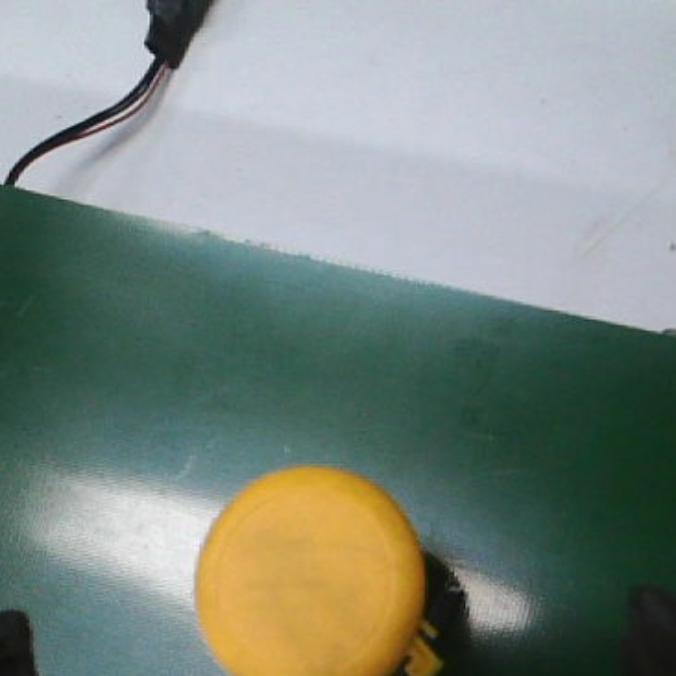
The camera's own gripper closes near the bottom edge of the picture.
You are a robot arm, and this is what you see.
> What's the left-right separation from the fingertips to the small black connector? I need it in centimetres.
left by 5.7 cm
> What's the forward offset of the yellow button from the fingertips along the tool axis? I need it in centimetres.
3.1 cm
> In this picture, how far from the camera is the small black connector? I need it in centimetres.
34.4 cm
> The yellow button, left or right of the fingertips, and how much? I need it in centimetres.
left by 0.5 cm
